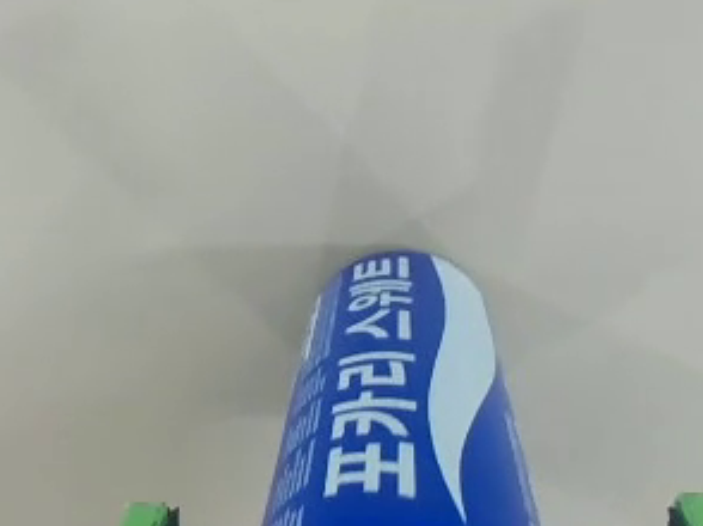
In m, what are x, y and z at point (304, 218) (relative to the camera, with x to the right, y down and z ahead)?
(-0.013, -0.012, 0.234)

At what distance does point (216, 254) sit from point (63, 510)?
0.109m

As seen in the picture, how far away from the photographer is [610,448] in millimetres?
253

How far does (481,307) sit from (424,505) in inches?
3.54

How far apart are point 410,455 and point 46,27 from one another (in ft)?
0.509

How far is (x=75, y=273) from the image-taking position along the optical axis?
242 mm

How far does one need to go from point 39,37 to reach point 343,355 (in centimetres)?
12.4

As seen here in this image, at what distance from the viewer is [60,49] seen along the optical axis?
221 mm

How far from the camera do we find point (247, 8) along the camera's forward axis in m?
0.215

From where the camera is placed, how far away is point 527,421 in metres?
0.252

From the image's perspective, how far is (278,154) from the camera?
0.228 m

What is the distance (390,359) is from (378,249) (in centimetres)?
7.1

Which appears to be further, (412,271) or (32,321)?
(32,321)

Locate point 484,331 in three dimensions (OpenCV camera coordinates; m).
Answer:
(0.030, 0.016, 0.197)

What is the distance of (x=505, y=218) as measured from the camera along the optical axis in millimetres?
231

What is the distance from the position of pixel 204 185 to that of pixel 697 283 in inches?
5.54

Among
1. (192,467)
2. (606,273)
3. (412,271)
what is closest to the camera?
(412,271)

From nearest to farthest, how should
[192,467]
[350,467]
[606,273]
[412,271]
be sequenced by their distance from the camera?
[350,467]
[412,271]
[606,273]
[192,467]

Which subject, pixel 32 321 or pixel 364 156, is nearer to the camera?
pixel 364 156

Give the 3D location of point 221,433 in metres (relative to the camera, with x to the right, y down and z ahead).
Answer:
(-0.040, 0.052, 0.258)

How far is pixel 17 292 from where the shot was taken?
0.245m

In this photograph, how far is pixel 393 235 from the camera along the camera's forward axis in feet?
0.767

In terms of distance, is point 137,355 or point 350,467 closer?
point 350,467
